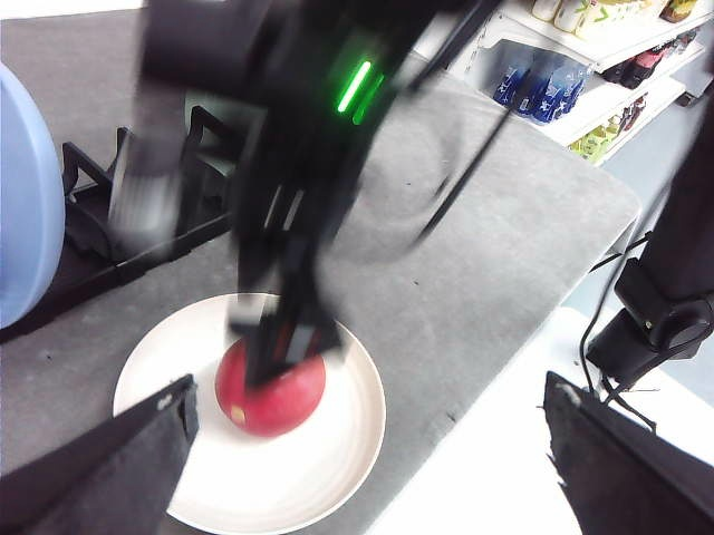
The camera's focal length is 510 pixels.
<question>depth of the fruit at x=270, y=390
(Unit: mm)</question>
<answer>I'd estimate 346 mm.</answer>
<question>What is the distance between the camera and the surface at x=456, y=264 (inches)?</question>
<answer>Approximately 24 in.</answer>
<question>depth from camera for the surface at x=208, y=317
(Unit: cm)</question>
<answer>The surface at x=208, y=317 sits about 44 cm away.</answer>
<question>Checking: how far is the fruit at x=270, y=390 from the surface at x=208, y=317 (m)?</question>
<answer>0.12 m or so.</answer>
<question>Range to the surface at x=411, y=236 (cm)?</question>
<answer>It's about 62 cm away.</answer>
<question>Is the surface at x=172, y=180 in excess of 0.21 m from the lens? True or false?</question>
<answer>True</answer>
